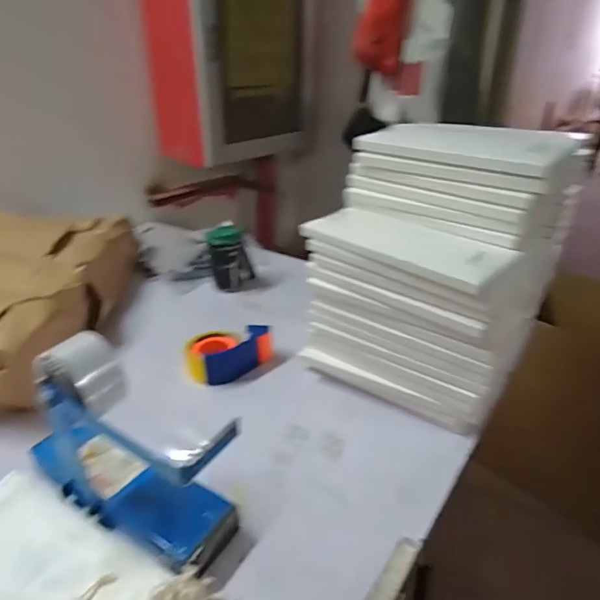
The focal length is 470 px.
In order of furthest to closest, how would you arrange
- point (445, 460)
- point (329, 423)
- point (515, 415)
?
point (515, 415) → point (329, 423) → point (445, 460)

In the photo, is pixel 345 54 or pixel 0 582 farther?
pixel 345 54

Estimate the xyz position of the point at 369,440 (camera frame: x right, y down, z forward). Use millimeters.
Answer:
(99, 200, 662)

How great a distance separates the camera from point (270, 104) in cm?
149.5

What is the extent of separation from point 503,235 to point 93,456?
0.62 meters

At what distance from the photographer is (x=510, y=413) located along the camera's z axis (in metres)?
1.32

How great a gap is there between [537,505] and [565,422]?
23.2 cm

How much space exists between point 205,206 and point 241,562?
1.32 meters

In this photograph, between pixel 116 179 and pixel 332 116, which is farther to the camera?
pixel 332 116

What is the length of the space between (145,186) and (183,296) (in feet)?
1.94

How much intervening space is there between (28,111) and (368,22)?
102.2cm

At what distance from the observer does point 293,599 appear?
0.48 meters

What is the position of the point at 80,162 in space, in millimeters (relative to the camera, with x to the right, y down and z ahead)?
(-602, -377, 1279)

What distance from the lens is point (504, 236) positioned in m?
0.62

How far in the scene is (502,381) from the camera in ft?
2.50

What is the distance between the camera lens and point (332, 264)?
2.324 feet

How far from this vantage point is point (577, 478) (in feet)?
3.85

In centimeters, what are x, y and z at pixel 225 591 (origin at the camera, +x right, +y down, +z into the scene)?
(-7.8, 30.2, 48.1)

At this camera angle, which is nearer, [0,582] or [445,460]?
[0,582]

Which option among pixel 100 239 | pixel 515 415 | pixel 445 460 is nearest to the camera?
pixel 445 460

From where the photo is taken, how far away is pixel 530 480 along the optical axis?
4.101ft

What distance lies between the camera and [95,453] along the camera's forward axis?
60.9 cm

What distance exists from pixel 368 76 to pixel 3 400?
1.49 m
